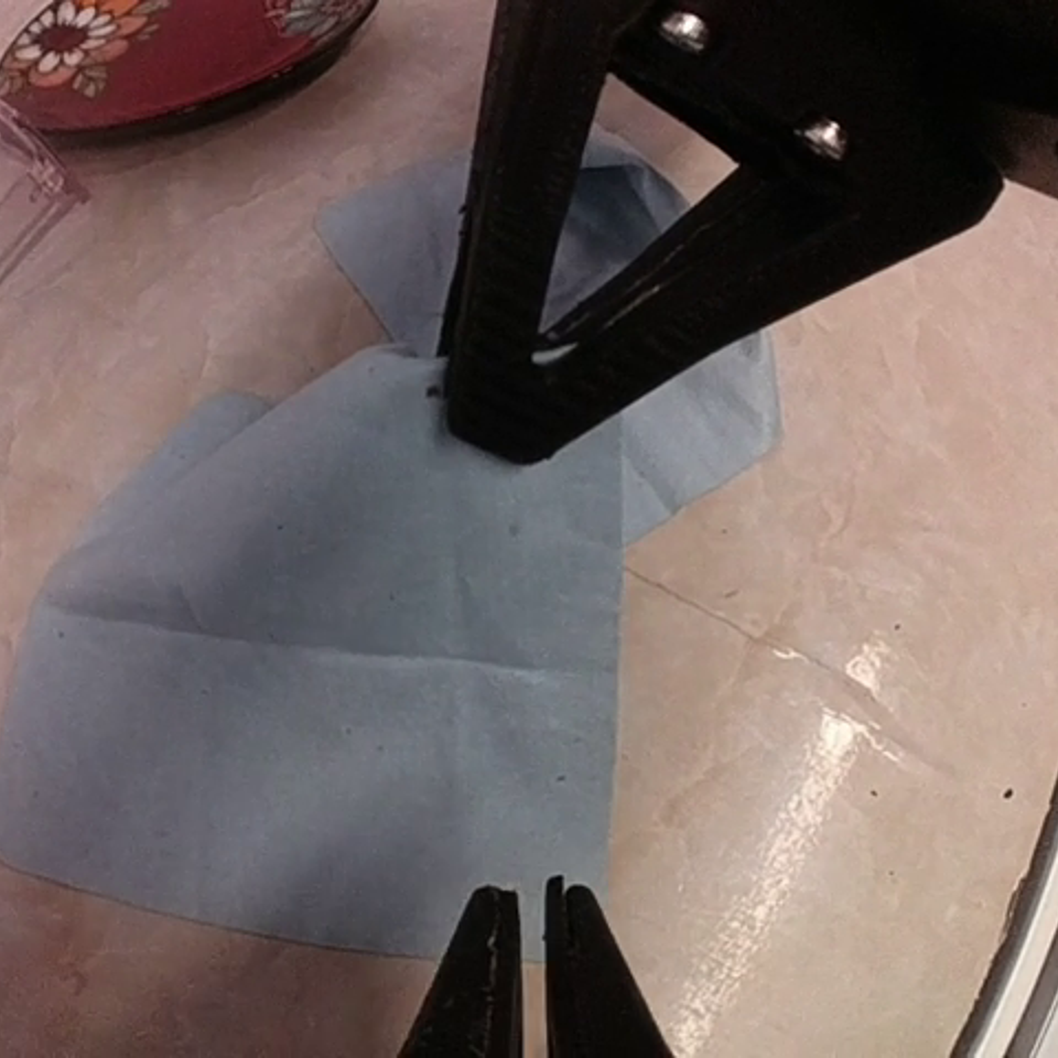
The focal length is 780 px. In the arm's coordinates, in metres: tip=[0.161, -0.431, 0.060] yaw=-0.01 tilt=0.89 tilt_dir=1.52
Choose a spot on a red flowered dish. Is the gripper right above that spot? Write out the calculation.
Red flowered dish: at (179, 45)
Going straight down, the gripper lands at: (517, 900)
Offset right in the picture ≈ -0.127 m
Offset up in the picture ≈ 0.281 m
Picture right, in the arm's axes = (cos(yaw), sin(yaw)) = (cos(-0.01), sin(-0.01)) = (1.000, -0.010)
Picture up, in the arm's axes = (-sin(yaw), cos(yaw)) = (0.010, 1.000)
Move = offset right · picture right + offset up · picture up = -0.127 · (1.000, -0.010) + 0.281 · (0.010, 1.000) = (-0.124, 0.282) m
Goal = tip + move = (0.161, -0.431) + (-0.124, 0.282) = (0.037, -0.149) m
Distance to move = √((-0.124)² + 0.282²) = 0.308 m
Lined up (within 0.02 m)? 0.308 ≥ 0.02, so no
